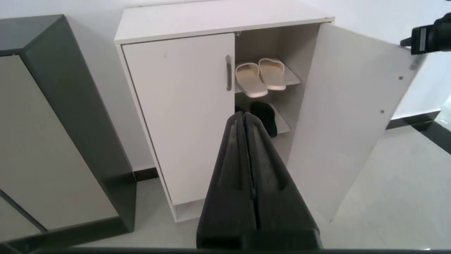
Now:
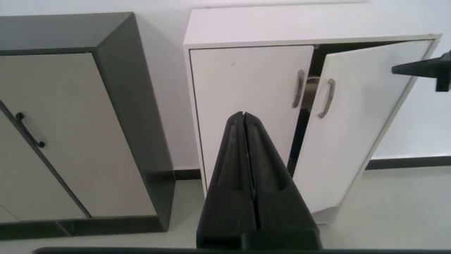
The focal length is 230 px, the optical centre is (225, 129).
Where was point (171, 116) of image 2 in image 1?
[121, 116]
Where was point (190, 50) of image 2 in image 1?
[122, 45]
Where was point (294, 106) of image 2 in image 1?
[228, 89]
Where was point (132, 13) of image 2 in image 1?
[63, 16]
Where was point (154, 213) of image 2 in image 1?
[116, 214]
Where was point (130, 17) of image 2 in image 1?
[60, 20]
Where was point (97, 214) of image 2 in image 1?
[53, 227]
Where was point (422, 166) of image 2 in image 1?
hidden
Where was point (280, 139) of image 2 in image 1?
[223, 121]
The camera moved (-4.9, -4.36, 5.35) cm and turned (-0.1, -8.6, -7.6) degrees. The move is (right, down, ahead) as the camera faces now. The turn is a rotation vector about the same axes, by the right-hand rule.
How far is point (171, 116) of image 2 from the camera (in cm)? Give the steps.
In image 1: (121, 116)
Lens distortion: small
Corrected for the turn = (121, 116) rotated by (0.1, 8.6, 7.6) degrees = (163, 106)
Parallax in y = 106 - 116 = -10 px
Pixels from centre = 106 - 129 = -23 px
Depth = (focal length × move down - pixels from centre × move ahead) / parallax = (230 × (-4.36) - (-23) × 5.35) / (-10) = (-1002.8 - (-123.05)) / (-10) = -879.75 / (-10) = 88.0 cm
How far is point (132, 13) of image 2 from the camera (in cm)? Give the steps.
In image 1: (63, 16)
Lens distortion: small
Corrected for the turn = (63, 16) rotated by (0.1, 8.6, 7.6) degrees = (124, 8)
Parallax in x = 124 - 132 = -8 px, too small to triangulate
Estimated depth ≈ 64.3 cm
